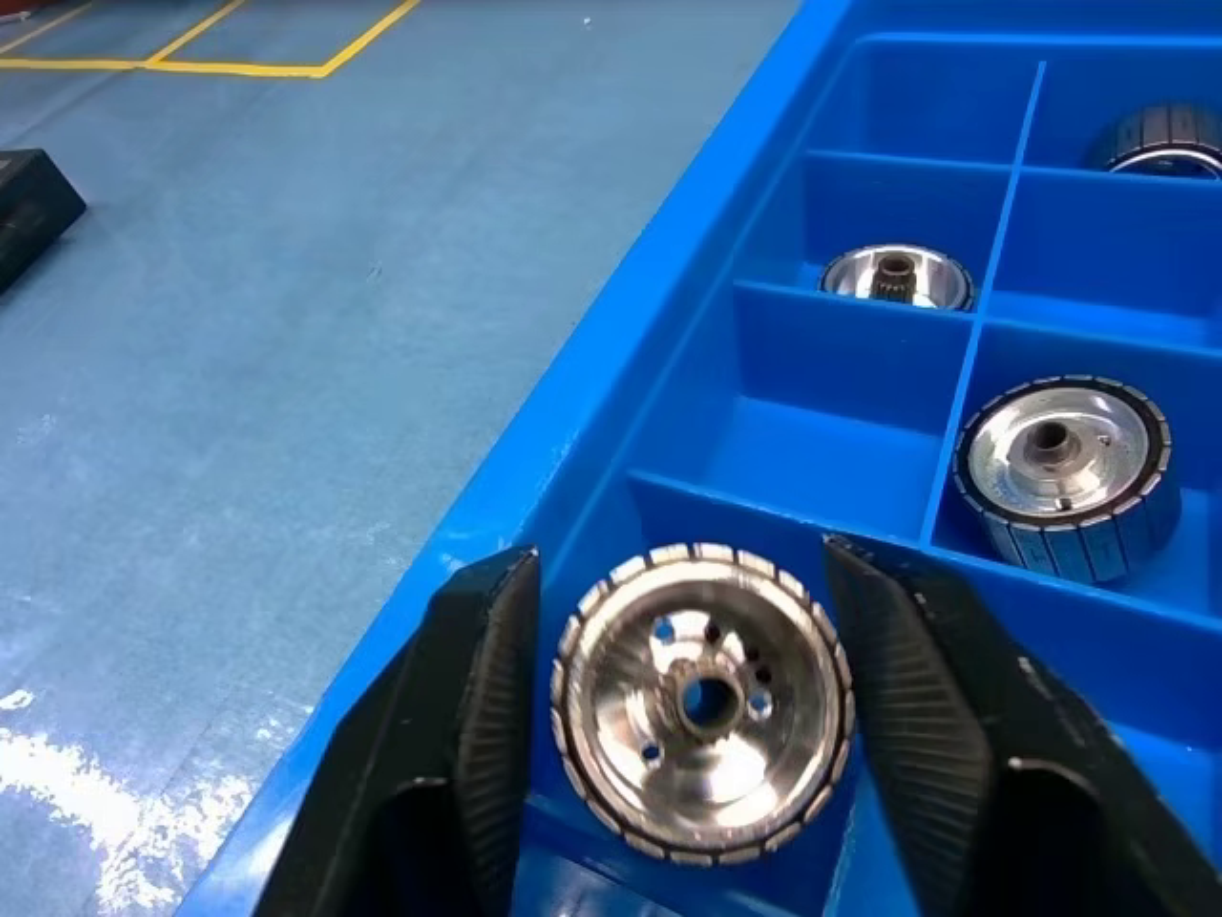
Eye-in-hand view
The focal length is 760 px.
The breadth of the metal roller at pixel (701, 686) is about 4.0 centimeters.
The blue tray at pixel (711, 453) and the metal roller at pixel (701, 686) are 8.9 centimeters apart.
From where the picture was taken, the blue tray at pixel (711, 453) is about 18.7 centimeters away.
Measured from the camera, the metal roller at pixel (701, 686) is 10.5 centimeters away.
